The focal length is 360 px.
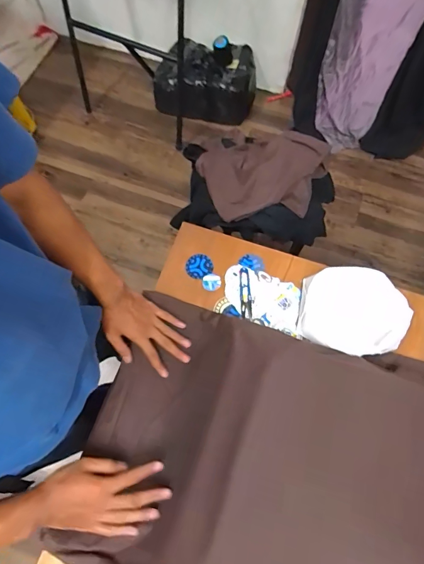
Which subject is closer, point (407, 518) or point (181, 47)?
point (407, 518)

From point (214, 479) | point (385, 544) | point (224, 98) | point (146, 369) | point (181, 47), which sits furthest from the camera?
point (224, 98)

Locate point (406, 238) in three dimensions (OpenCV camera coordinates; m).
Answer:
(0.908, -0.201, 1.672)

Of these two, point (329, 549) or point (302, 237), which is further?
point (302, 237)

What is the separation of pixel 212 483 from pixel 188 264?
0.401 metres

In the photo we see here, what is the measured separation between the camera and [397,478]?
0.495 meters

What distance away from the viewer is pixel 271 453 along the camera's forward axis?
1.810ft

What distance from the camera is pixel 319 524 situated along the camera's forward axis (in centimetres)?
49.5

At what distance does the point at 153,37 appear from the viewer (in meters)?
1.570

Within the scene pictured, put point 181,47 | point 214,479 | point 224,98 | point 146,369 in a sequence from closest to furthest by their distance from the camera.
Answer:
point 214,479 < point 146,369 < point 181,47 < point 224,98

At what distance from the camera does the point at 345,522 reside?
0.489m

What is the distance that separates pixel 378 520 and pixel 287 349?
0.845 ft

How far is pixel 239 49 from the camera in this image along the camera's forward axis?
1770mm

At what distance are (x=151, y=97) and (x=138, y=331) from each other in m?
1.651

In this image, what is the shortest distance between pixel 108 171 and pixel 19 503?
5.299 feet

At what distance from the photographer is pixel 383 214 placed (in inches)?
67.50

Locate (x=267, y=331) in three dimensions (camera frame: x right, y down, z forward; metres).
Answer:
(0.095, 0.084, 0.612)

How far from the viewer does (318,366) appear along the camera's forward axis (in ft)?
1.875

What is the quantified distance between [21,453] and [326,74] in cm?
187.6

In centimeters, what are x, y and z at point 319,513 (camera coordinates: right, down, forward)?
(15.0, 32.4, 50.0)

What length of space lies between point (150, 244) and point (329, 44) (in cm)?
120.4

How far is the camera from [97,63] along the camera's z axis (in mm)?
2039

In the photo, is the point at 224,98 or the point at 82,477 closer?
the point at 82,477
